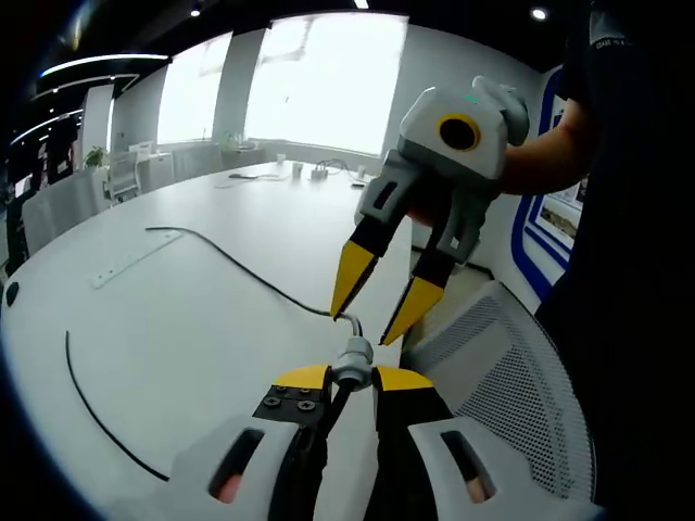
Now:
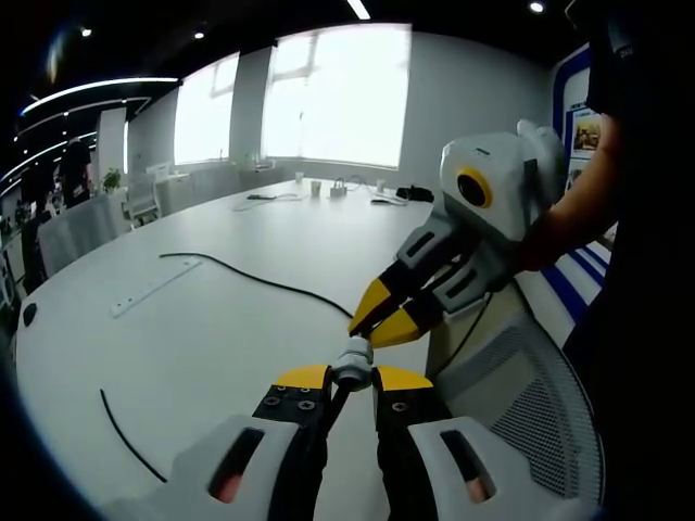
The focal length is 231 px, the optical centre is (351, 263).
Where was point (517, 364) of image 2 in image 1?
[492, 334]
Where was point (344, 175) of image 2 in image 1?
[326, 159]
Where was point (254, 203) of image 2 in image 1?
[235, 181]
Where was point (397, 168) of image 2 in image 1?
[379, 156]
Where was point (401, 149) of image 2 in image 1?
[385, 137]
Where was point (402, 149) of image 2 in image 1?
[386, 137]
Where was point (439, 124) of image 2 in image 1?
hidden
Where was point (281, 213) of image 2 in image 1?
[262, 192]
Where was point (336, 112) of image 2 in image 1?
[322, 97]
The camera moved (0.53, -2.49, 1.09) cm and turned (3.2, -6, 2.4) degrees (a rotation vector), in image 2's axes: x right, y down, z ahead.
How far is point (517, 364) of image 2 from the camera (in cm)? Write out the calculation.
Same point in image 1: (492, 334)
Lens distortion: too large to triangulate
Depth by eye ≈ 18.9 cm
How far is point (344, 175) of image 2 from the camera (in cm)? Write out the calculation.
Same point in image 1: (326, 159)
Lens distortion: too large to triangulate
Depth by eye ≈ 253.9 cm
